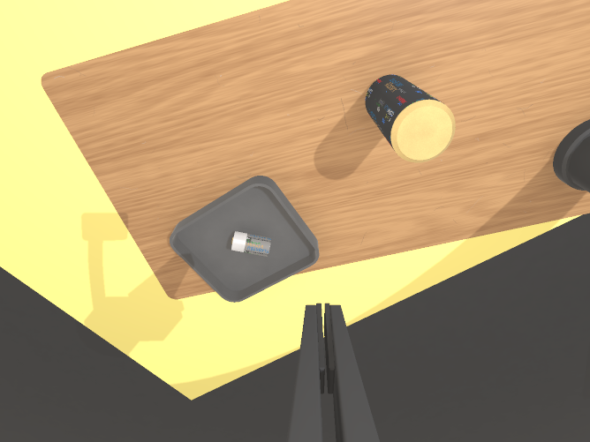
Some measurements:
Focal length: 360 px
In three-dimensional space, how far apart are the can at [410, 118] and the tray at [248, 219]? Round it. 26 cm
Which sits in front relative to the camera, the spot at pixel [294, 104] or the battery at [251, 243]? The spot at pixel [294, 104]
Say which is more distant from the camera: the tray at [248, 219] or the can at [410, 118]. The tray
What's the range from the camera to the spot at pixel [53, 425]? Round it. 203 cm
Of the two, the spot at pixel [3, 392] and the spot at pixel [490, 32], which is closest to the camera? The spot at pixel [490, 32]
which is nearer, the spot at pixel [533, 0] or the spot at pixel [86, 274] The spot at pixel [533, 0]
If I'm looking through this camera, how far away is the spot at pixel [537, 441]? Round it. 215 cm
